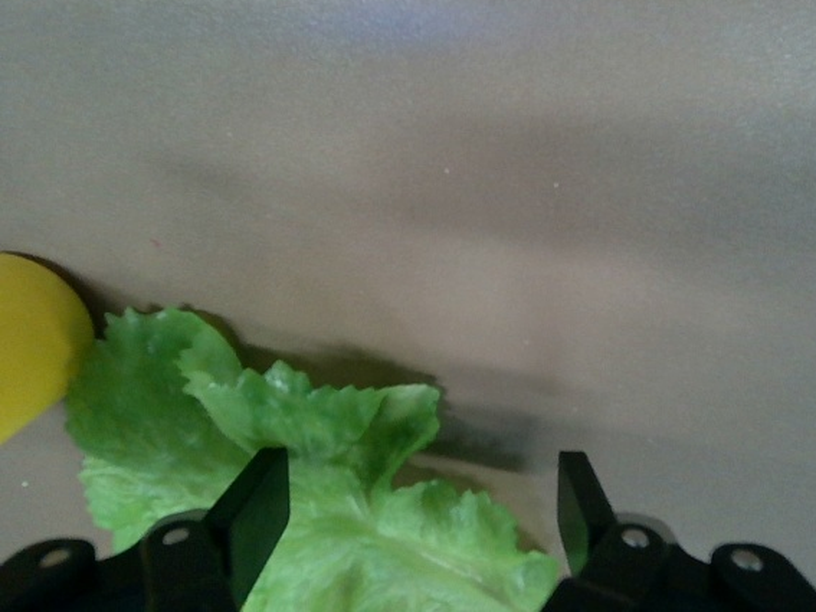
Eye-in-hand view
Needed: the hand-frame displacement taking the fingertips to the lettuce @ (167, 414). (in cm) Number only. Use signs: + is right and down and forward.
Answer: [-7.3, -1.9, -0.4]
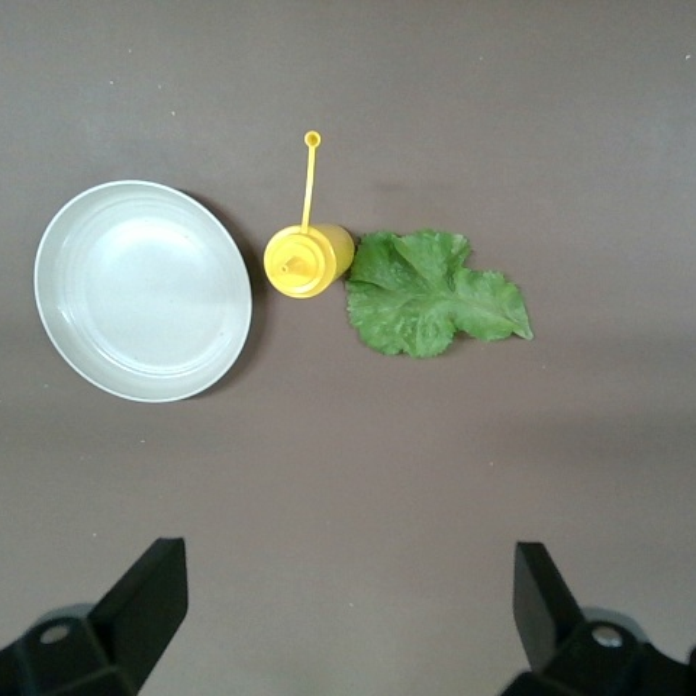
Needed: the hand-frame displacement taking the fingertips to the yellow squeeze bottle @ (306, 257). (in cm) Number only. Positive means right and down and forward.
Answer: [-4.1, -9.6, +20.2]
